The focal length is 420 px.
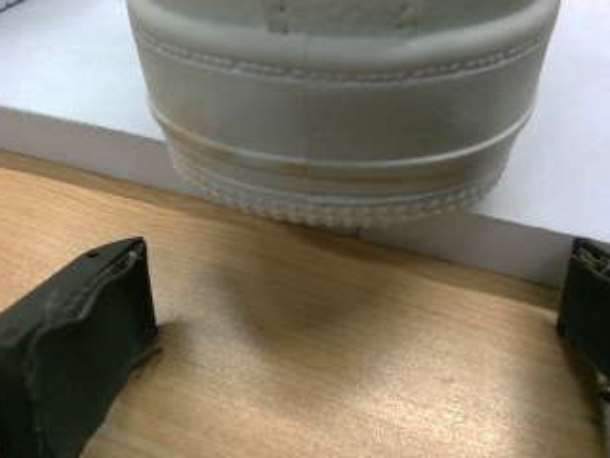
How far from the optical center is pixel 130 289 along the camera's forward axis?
0.078 meters

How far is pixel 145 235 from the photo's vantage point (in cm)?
11.6

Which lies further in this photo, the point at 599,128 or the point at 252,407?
the point at 599,128

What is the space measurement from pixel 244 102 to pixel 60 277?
0.142ft

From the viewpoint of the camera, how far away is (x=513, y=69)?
63 mm

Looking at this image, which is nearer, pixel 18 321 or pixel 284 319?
pixel 18 321

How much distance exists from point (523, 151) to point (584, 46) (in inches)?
2.68

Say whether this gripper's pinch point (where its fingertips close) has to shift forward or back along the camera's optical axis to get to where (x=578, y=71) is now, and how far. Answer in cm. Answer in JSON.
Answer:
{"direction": "forward", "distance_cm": 2.0}

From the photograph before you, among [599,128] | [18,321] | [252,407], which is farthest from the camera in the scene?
[599,128]

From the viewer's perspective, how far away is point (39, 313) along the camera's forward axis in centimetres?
6.1

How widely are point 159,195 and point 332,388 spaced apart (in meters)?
0.076

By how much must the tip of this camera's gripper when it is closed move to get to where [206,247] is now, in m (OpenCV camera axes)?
(-0.039, -0.004, 0.001)

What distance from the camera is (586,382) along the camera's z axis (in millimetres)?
88

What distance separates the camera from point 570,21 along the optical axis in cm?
15.4

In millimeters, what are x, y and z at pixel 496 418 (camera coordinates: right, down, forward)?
(40, 40, 84)

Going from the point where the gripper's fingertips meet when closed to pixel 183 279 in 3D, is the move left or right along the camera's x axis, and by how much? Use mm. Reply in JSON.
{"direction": "left", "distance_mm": 43}

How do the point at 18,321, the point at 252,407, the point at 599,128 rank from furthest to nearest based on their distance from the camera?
the point at 599,128, the point at 252,407, the point at 18,321

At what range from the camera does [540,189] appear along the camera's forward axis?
0.328ft

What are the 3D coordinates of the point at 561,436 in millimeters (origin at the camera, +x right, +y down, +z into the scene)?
(52, 42, 82)

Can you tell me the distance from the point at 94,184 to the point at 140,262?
61 mm

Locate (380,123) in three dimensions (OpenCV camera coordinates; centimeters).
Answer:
(1.1, -1.6, 6.2)

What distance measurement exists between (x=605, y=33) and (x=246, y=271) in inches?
6.13

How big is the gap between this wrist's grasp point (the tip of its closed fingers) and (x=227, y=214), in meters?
0.038

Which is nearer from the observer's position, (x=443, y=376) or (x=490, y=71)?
(x=490, y=71)

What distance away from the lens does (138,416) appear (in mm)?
86

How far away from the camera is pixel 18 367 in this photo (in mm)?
55

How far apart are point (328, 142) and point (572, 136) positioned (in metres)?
0.086
